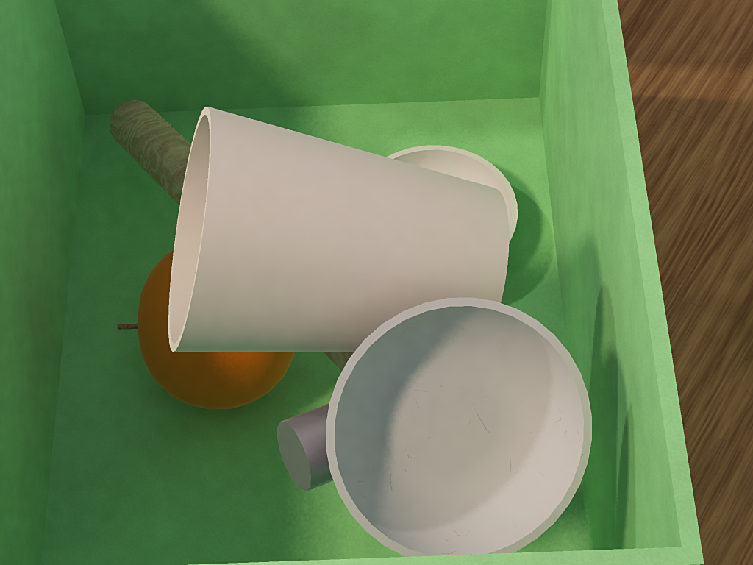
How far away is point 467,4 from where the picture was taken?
81.3 centimetres

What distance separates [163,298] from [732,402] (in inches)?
10.83

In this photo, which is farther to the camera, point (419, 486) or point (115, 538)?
point (115, 538)

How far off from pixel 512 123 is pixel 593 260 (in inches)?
8.22

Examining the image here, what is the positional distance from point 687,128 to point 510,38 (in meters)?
0.111

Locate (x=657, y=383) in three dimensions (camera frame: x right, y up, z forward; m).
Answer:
(0.091, -0.033, 0.521)

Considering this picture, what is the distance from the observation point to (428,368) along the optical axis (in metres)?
0.580

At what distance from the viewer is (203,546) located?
0.728m

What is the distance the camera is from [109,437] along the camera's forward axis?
76.1 cm

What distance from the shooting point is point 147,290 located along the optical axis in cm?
72.8

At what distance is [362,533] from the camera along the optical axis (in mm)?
729

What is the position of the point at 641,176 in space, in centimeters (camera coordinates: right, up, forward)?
(9.4, 3.8, 56.7)

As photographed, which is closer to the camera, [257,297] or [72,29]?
[257,297]

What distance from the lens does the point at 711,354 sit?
2.564ft

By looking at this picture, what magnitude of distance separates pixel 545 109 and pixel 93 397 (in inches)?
10.94

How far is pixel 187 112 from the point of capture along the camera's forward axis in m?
0.874

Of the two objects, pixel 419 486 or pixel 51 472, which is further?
pixel 51 472

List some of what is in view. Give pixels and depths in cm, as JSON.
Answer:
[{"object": "cup", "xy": [318, 240], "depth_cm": 55.8}]
